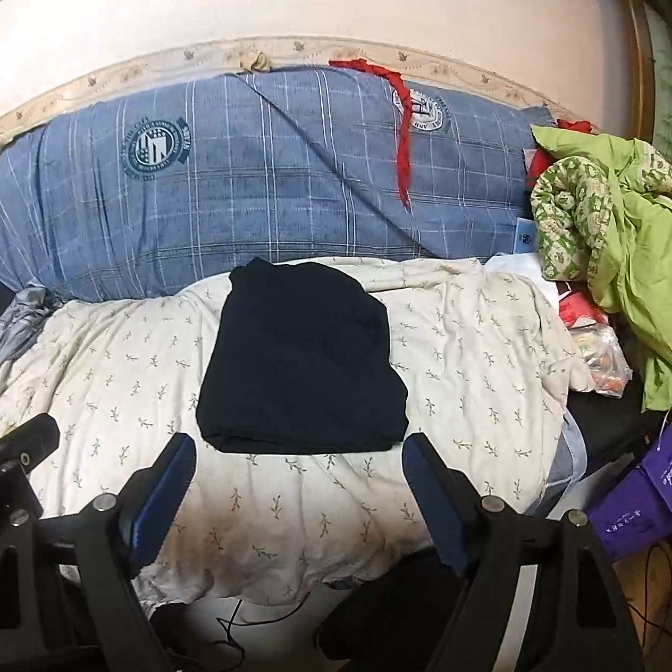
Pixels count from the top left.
Could you tell me how far apart the bulky blue checked duvet seen at (223, 213) and the folded dark garment seen at (302, 367) really are? Give it in meters. Just the number. -> 0.403
Does a 0.1 m opening suffice to grasp the folded dark garment seen at (302, 367) across its width? (Y/N) -> N
How far does the camera sit from the bulky blue checked duvet seen at (223, 213)? Give it in meters. Just the number. -> 0.604
